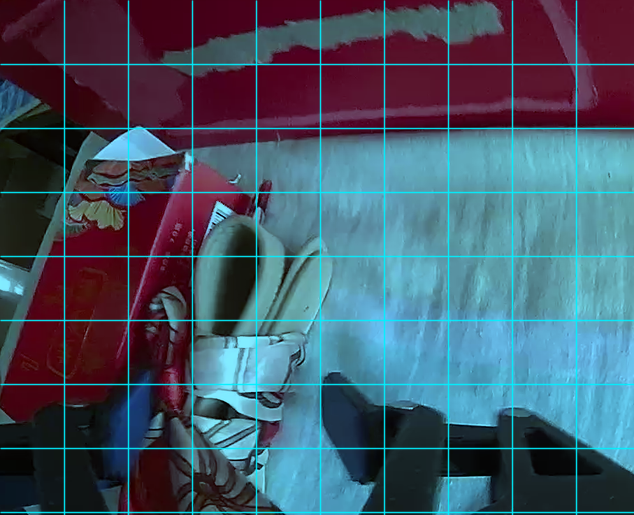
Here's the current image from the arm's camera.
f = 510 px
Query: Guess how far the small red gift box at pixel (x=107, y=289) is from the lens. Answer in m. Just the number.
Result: 0.193
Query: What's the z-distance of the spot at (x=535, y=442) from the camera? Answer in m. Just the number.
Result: 0.080
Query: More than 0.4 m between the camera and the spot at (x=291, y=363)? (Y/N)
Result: N
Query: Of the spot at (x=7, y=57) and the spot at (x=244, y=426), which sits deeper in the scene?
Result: spot at (x=7, y=57)
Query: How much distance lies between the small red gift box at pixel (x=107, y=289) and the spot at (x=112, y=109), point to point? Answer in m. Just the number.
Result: 0.094
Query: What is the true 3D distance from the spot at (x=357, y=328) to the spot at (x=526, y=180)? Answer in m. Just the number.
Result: 0.076
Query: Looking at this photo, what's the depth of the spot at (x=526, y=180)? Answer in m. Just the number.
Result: 0.161
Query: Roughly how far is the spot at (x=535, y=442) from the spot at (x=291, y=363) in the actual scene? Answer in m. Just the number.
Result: 0.097
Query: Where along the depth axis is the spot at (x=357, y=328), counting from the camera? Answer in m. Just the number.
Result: 0.179
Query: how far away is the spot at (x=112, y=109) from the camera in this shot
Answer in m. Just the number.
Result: 0.230
